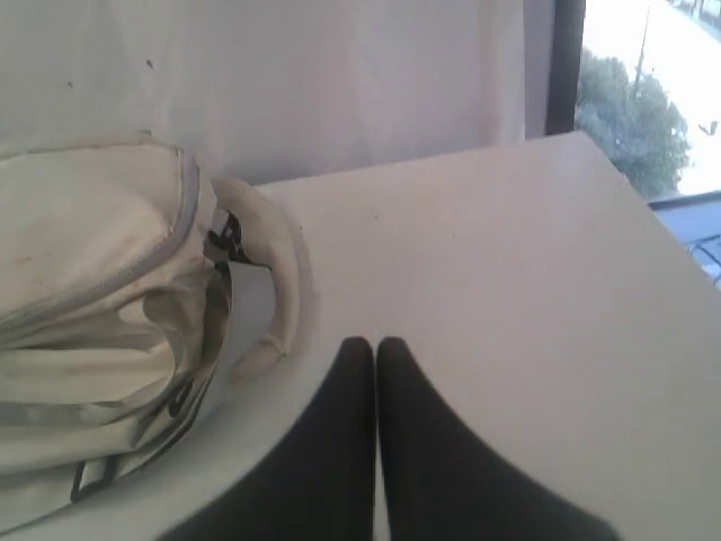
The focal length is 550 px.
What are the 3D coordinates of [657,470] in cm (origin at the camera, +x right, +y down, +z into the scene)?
(18.5, 14.0, 34.8)

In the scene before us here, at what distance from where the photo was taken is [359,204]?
632mm

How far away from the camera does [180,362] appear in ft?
1.43

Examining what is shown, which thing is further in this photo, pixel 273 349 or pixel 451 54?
pixel 451 54

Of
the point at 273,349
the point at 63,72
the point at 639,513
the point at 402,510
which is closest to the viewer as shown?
the point at 402,510

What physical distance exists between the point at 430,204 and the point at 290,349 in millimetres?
242

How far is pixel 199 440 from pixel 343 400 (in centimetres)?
36.2

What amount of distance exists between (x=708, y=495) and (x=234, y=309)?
0.33 metres

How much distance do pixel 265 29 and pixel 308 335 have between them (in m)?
0.37

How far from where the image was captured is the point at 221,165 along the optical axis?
73.5 cm

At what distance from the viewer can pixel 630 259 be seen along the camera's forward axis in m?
0.50

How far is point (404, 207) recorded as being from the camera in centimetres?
61.4

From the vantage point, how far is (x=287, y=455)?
7.6 cm

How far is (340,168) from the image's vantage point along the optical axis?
74.8cm

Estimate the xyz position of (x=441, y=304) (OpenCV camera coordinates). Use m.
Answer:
(0.072, 0.052, 0.488)

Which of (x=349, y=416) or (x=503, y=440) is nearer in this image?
(x=349, y=416)

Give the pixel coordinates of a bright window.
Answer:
[642,102]

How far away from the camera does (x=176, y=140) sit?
2.333ft
